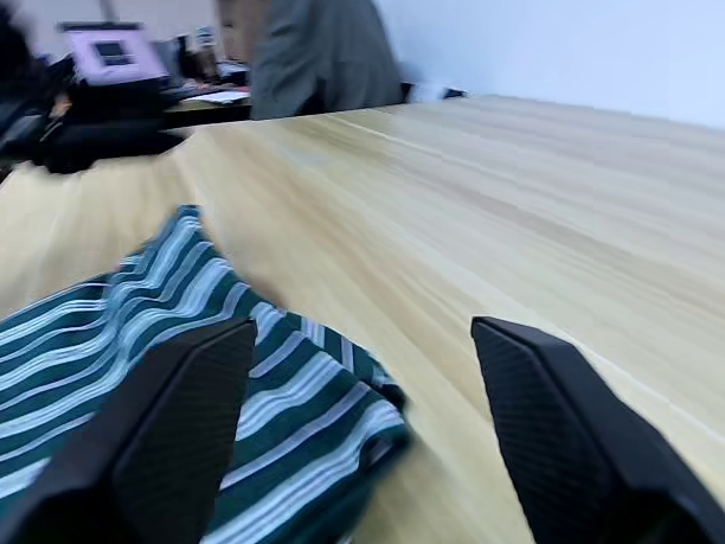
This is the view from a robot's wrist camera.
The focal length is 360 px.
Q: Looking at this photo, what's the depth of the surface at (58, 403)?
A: Maybe 18.0 centimetres.
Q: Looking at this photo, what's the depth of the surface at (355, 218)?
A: Maybe 36.6 centimetres.
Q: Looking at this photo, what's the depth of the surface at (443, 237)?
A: Maybe 32.5 centimetres.
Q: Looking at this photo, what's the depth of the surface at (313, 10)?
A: Maybe 88.3 centimetres.
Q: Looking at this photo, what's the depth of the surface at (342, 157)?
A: Maybe 55.5 centimetres.
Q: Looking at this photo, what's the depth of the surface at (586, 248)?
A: Maybe 29.9 centimetres.
